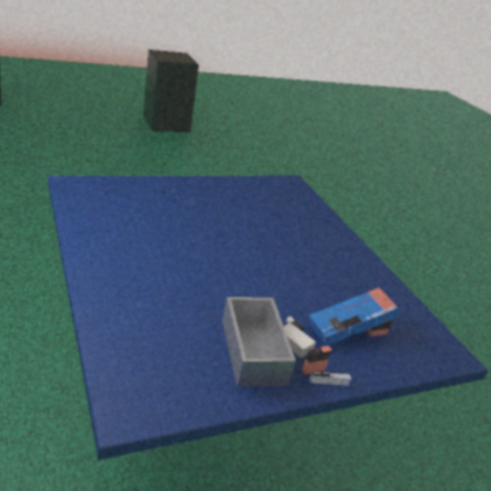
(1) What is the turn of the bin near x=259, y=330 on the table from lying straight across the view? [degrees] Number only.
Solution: 79
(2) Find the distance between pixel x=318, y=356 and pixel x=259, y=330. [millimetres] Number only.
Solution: 152
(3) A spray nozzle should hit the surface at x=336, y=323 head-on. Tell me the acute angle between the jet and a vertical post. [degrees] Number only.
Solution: 17
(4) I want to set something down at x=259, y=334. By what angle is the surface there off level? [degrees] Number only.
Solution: 0
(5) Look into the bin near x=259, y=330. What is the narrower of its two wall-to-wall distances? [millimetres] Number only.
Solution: 86
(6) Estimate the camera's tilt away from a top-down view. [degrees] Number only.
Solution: 59
